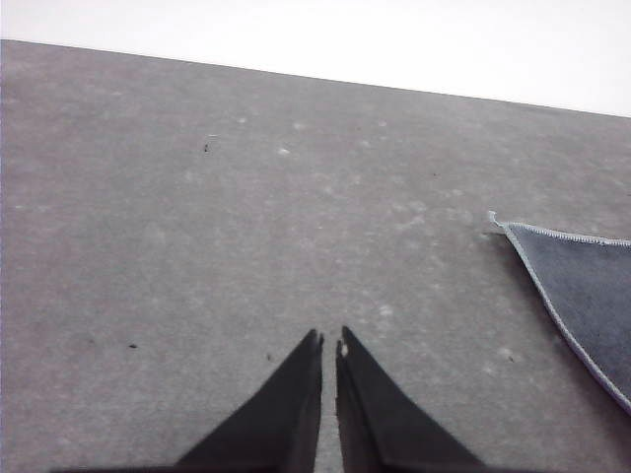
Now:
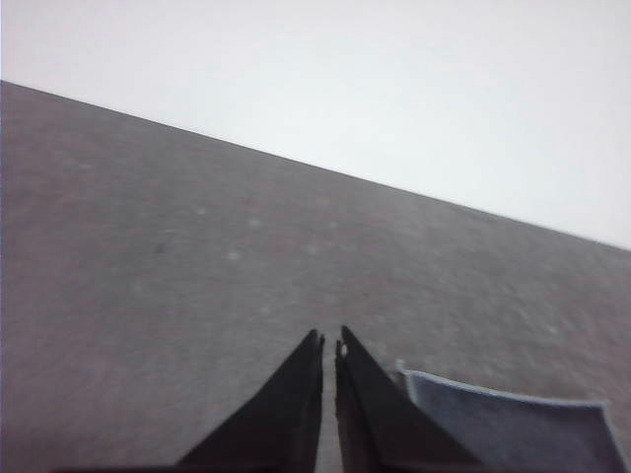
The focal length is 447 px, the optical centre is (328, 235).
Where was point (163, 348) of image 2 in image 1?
[224, 222]
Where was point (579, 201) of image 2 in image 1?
out of view
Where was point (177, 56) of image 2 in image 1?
out of view
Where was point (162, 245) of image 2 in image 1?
[206, 146]
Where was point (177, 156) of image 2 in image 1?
[208, 82]
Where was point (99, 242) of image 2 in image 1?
[140, 146]
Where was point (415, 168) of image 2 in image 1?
[461, 66]
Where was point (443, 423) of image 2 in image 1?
[556, 272]
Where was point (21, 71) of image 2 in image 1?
[42, 28]
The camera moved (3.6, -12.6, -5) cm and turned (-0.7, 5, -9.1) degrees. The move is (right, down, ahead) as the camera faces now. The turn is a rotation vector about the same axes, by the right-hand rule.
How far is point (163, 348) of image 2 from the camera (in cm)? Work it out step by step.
Match in image 1: (224, 222)
Lens distortion: small
With the camera's turn undone = (224, 222) rotated by (0.7, -5, 9.1) degrees = (186, 196)
Parallax in y = 196 − 348 = -152 px
Pixels from centre = 196 − 235 = -39 px
Depth = (focal length × move down − pixels from centre × move ahead) / parallax = (447 × (-12.6) − (-39) × (-5)) / (-152) = (-5632.2 − 195) / (-152) = -5827.2 / (-152) = 38.3 cm
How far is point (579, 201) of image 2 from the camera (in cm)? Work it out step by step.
Match in image 1: out of view, so can't triangulate
Depth ≈ 82.9 cm
